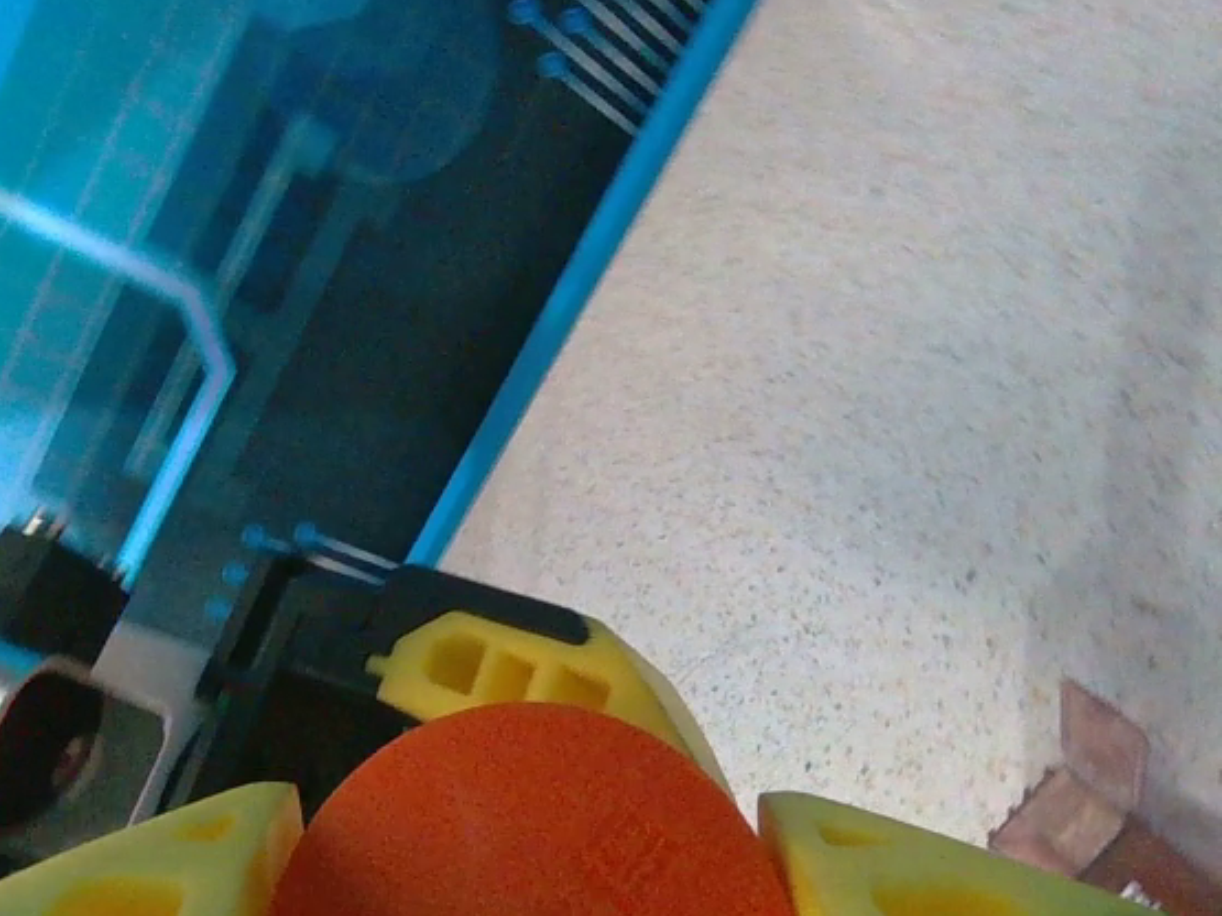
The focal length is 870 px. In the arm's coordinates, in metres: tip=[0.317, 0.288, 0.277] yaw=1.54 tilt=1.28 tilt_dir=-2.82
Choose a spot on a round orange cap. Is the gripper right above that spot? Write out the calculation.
Round orange cap: at (518, 881)
Where the gripper would land: (533, 835)
Error right in the picture ~ 0.011 m
Error up in the picture ~ -0.010 m
Picture right, in the arm's axes = (cos(yaw), sin(yaw)) = (cos(1.54), sin(1.54)) = (0.031, 1.000)
Picture up, in the arm's axes = (-sin(yaw), cos(yaw)) = (-1.000, 0.031)
Move = error right * picture right + error up * picture up = 0.011 * (0.031, 1.000) + (-0.010) * (-1.000, 0.031) = (0.010, 0.011) m
Goal = tip + move = (0.317, 0.288) + (0.010, 0.011) = (0.327, 0.299) m
Length of the move = sqrt(0.010**2 + 0.011**2) = 0.015 m
Lined up (within 0.02 m)? 0.015 < 0.02, so yes
